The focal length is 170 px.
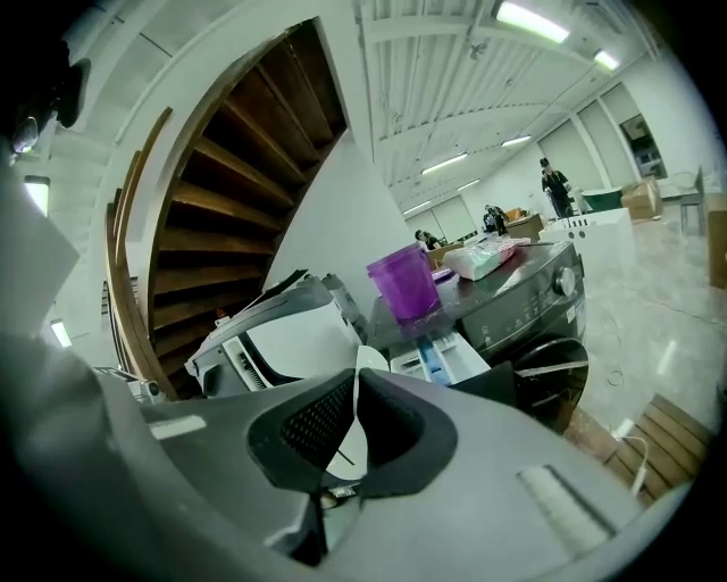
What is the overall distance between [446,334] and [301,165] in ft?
6.293

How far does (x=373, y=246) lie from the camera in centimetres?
171.2

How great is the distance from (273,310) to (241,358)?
0.196m

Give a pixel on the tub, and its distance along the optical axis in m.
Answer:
(403, 282), 0.401 m

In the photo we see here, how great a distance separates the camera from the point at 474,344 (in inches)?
11.64

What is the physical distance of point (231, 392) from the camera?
45.2cm

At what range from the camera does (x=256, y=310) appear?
0.521 metres

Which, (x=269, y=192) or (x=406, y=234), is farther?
(x=406, y=234)

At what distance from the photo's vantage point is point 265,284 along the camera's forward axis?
1786 mm

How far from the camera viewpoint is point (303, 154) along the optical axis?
4.380 feet

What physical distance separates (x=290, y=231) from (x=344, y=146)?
3.625 ft

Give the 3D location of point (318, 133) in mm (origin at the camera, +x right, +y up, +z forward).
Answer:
(-413, 1459, 1298)

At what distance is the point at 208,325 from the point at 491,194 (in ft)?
19.638

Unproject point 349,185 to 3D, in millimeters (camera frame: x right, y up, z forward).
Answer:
(-129, 1033, 1626)

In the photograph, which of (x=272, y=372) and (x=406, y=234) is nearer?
(x=272, y=372)

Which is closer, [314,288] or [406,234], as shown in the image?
[314,288]

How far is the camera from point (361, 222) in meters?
1.681

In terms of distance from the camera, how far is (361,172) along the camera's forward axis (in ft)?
5.285
